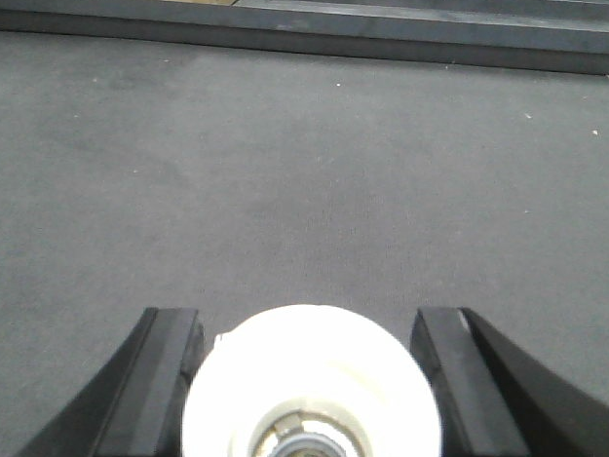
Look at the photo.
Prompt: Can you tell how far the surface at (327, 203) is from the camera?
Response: Close to 584 mm.

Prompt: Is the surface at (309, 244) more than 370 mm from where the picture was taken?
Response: Yes.

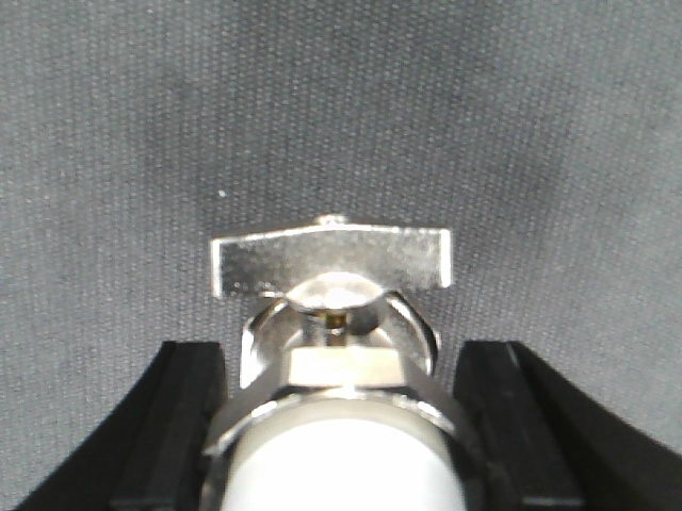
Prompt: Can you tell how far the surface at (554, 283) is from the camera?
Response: Close to 168 mm.

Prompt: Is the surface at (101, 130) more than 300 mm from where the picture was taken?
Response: No.

